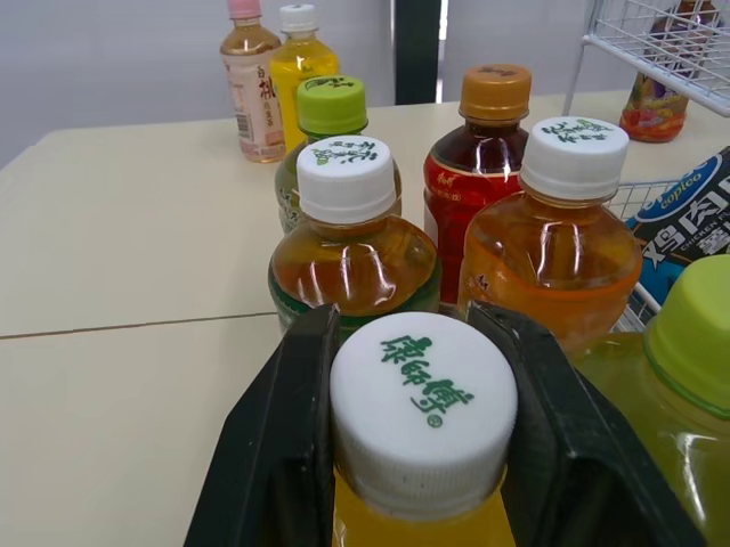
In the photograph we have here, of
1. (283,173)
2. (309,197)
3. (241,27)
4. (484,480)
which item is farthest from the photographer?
(241,27)

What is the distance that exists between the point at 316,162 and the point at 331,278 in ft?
0.13

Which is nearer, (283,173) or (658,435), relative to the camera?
(658,435)

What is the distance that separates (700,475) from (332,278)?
0.360 ft

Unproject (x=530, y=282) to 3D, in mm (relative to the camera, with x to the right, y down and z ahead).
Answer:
(56, 3, 159)

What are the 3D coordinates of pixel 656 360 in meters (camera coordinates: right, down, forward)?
(0.063, 0.019, 0.099)

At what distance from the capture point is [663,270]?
9.93 inches

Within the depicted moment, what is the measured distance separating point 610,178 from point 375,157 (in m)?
0.07

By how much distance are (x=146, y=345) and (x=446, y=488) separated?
0.915ft

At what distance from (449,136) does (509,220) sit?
0.08 m

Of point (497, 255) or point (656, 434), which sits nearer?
point (656, 434)

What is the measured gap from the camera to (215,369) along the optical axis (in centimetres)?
27.8

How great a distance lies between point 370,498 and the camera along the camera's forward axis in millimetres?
71

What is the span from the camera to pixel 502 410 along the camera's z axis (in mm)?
69

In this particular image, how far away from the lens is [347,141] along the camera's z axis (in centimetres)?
15.2

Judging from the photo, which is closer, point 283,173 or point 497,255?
point 497,255

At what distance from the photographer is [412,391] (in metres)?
0.07

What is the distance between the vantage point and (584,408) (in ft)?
0.20

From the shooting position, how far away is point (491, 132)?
0.685 feet

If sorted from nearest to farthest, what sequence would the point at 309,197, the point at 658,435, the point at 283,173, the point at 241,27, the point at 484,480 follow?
the point at 484,480, the point at 658,435, the point at 309,197, the point at 283,173, the point at 241,27

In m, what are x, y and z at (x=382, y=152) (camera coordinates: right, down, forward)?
(0.004, -0.039, 0.146)

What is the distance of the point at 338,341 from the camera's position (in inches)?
3.50

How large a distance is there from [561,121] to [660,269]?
15.5 cm
